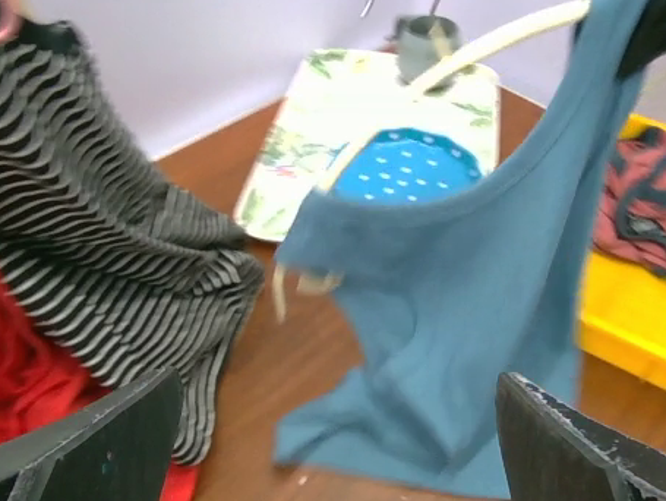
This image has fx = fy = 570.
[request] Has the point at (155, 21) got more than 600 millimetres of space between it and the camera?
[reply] Yes.
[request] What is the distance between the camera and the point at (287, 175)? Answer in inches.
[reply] That's 29.8 inches.
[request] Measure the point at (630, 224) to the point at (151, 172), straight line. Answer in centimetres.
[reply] I'd say 52.9 centimetres.
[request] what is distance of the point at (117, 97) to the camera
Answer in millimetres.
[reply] It's roughly 759 millimetres from the lens.
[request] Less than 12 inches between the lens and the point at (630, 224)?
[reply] No.
